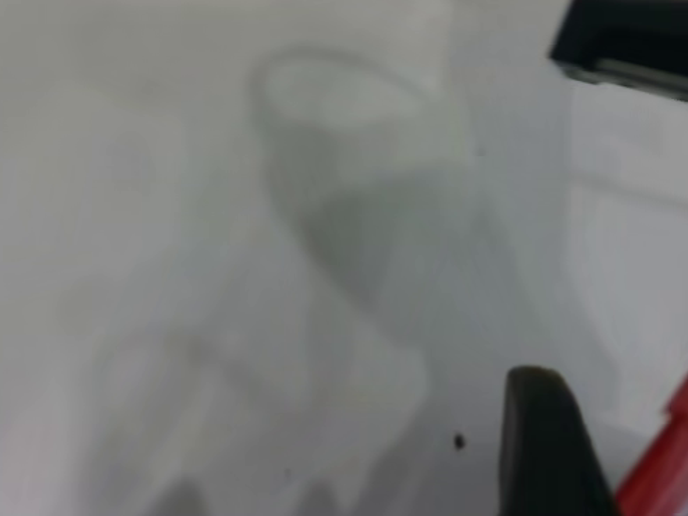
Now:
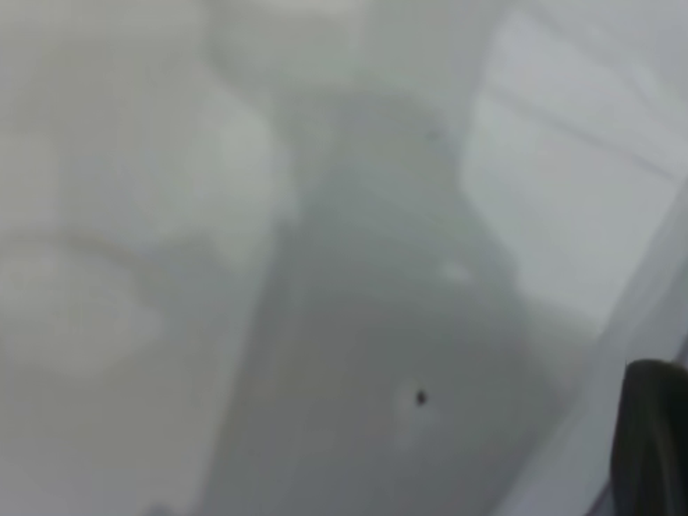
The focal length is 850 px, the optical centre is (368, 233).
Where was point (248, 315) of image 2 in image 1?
[272, 365]
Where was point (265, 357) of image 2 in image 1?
[290, 409]
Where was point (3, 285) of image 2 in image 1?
[21, 349]
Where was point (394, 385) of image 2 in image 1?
[429, 431]
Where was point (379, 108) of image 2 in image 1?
[415, 132]
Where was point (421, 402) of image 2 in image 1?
[459, 446]
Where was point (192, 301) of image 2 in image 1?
[214, 354]
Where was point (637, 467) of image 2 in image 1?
on the gripper
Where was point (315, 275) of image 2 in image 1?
[344, 318]
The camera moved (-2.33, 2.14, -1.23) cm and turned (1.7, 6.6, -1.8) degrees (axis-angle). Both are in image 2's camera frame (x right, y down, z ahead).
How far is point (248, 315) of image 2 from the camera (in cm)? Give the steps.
In image 1: (272, 365)
Lens distortion: small
Corrected for the turn = (272, 365) rotated by (-1.7, -6.6, 1.8) degrees = (166, 389)
Disparity in x = 166 - 248 = -82 px
Pixels from centre = 166 - 368 = -202 px
Depth = (focal length * move right - pixels from centre * move ahead) / disparity = (850 * (-2.33) - (-202) * (-1.23)) / (-82) = (-1980.5 - 248.46) / (-82) = -2228.96 / (-82) = 27.2 cm
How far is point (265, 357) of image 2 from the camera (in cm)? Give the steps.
In image 1: (290, 409)
Lens distortion: small
Corrected for the turn = (290, 409) rotated by (-1.7, -6.6, 1.8) degrees = (183, 435)
Disparity in x = 183 - 265 = -82 px
Pixels from centre = 183 - 368 = -185 px
Depth = (focal length * move right - pixels from centre * move ahead) / disparity = (850 * (-2.33) - (-185) * (-1.23)) / (-82) = (-1980.5 - 227.55) / (-82) = -2208.05 / (-82) = 26.9 cm
